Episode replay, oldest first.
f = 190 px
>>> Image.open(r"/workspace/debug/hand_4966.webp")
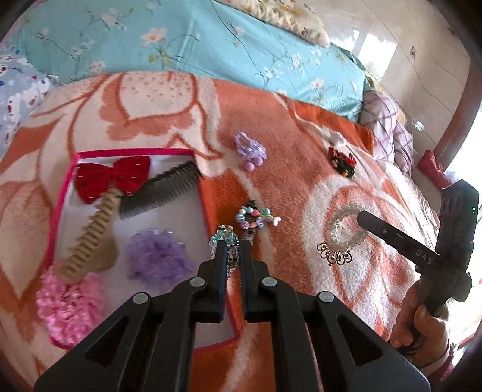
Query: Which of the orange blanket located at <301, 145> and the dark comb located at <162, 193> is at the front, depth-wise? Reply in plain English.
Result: Out of the orange blanket located at <301, 145> and the dark comb located at <162, 193>, closest to the camera is the dark comb.
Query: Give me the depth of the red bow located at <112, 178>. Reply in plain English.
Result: The red bow located at <112, 178> appears at a camera distance of 0.235 metres.
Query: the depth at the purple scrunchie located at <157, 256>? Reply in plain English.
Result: In this image, the depth of the purple scrunchie located at <157, 256> is roughly 0.182 metres.
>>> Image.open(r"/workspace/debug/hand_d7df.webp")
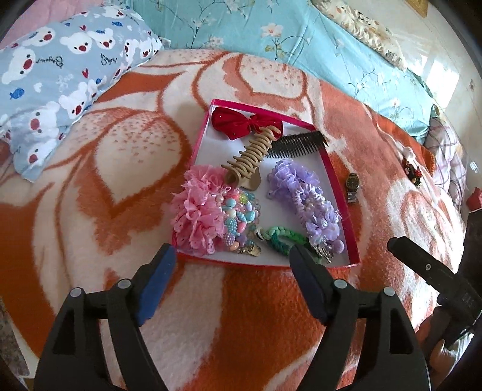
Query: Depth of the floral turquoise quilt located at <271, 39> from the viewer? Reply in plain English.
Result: In camera coordinates, the floral turquoise quilt located at <271, 39> has a depth of 0.404 metres.
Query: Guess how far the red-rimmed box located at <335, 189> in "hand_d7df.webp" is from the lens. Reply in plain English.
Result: The depth of the red-rimmed box located at <335, 189> in "hand_d7df.webp" is 0.251 metres.
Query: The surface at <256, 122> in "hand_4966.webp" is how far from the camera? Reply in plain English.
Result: The surface at <256, 122> in "hand_4966.webp" lies at roughly 0.451 metres from the camera.
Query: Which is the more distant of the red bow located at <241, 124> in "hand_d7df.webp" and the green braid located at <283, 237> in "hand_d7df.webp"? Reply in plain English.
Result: Comparing the red bow located at <241, 124> in "hand_d7df.webp" with the green braid located at <283, 237> in "hand_d7df.webp", the object at greater depth is the red bow.
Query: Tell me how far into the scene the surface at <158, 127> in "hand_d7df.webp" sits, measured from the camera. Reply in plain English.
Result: Measured from the camera, the surface at <158, 127> in "hand_d7df.webp" is 0.282 metres away.
